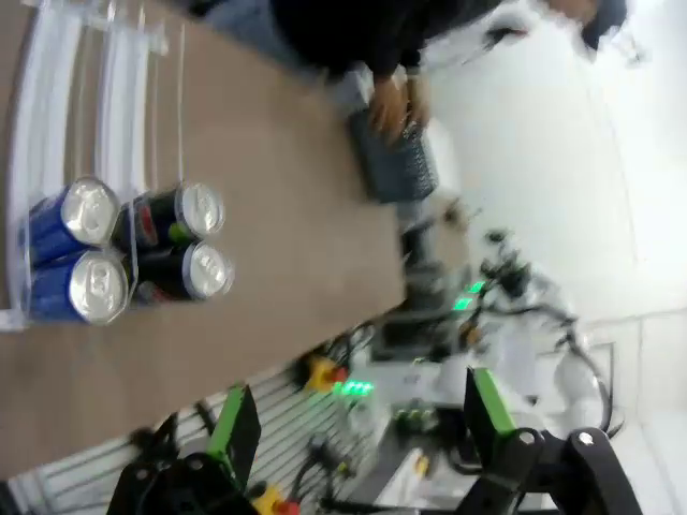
Prompt: Okay, the cans at (x=156, y=265) versus the spot at (x=166, y=84): which one's closer to the camera?
Response: The cans at (x=156, y=265).

Prompt: Camera distance of the spot at (x=668, y=129)? Roughly is fine.
Response: Around 3.2 m.

Prompt: How far is the spot at (x=429, y=353) from me, looking through this camera? Roughly is fine.
Response: Around 3.2 m.

Prompt: In terms of depth, which comes first from the camera: the spot at (x=77, y=444) or the spot at (x=479, y=78)?
Response: The spot at (x=77, y=444).

Prompt: Could you check if the spot at (x=540, y=121) is closer to the camera than 2 m? True or false?
Response: False.

